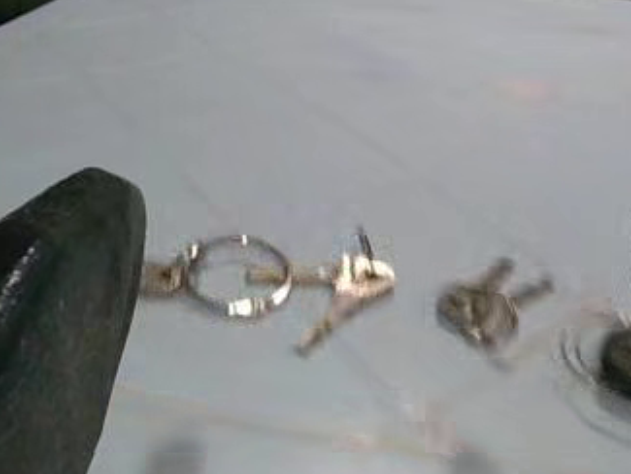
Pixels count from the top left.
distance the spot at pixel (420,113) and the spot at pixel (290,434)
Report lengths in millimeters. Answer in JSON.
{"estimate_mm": 282}
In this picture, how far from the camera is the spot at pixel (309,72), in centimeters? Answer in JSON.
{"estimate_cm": 52.0}
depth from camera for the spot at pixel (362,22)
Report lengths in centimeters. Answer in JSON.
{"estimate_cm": 69.6}
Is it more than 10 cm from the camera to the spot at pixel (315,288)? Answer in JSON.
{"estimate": true}
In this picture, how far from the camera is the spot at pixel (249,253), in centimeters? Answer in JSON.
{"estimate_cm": 30.8}
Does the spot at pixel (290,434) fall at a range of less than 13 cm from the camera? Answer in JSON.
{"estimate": false}
